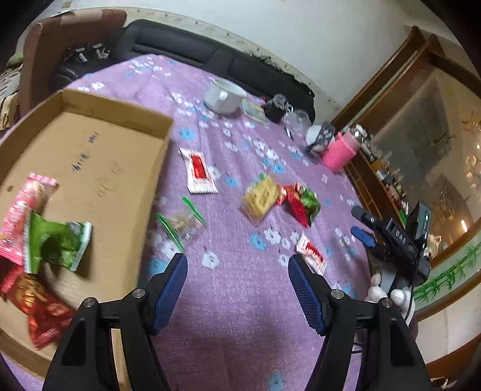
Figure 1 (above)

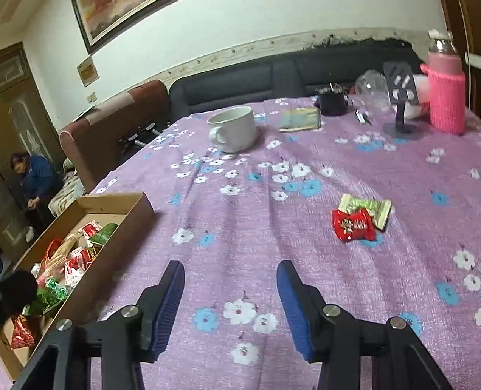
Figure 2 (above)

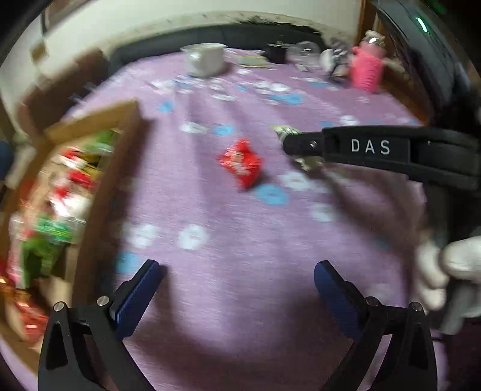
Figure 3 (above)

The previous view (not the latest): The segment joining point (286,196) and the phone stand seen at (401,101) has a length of 27.4 centimetres.
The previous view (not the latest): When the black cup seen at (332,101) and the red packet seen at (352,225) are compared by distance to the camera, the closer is the red packet.
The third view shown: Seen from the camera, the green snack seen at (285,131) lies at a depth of 15.1 centimetres.
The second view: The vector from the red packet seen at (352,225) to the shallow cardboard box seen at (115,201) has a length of 32.9 centimetres.
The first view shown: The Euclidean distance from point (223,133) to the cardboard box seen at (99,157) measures 22.7 centimetres.
